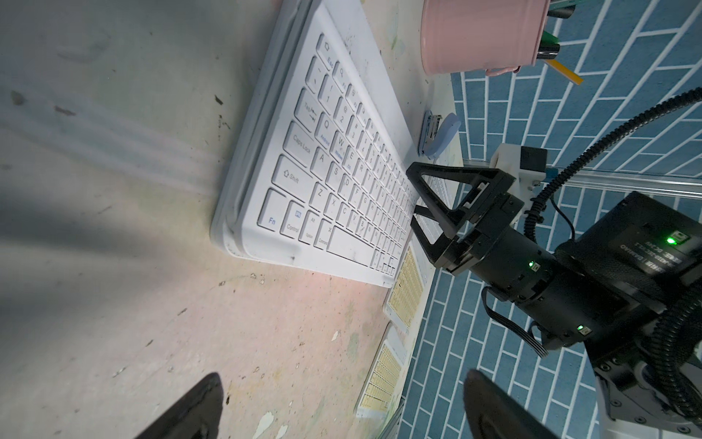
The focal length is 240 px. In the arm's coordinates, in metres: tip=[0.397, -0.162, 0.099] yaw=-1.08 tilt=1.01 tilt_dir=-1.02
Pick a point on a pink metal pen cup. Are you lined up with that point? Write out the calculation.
Pink metal pen cup: pixel (478, 33)
Going straight down, the gripper lands at: (216, 296)
Error right in the picture ≈ 0.280 m
Error up in the picture ≈ 0.159 m
Picture right, in the arm's axes = (cos(yaw), sin(yaw)) = (cos(-1.08), sin(-1.08)) = (0.471, -0.882)
Picture up, in the arm's axes = (-sin(yaw), cos(yaw)) = (0.882, 0.471)
Move = error right * picture right + error up * picture up = 0.280 * (0.471, -0.882) + 0.159 * (0.882, 0.471) = (0.272, -0.172) m
New position = tip + move = (0.397, -0.162) + (0.272, -0.172) = (0.669, -0.334) m
Length of the move = sqrt(0.272^2 + (-0.172)^2) = 0.322 m
Lined up (within 0.02 m)? 0.322 >= 0.02, so no
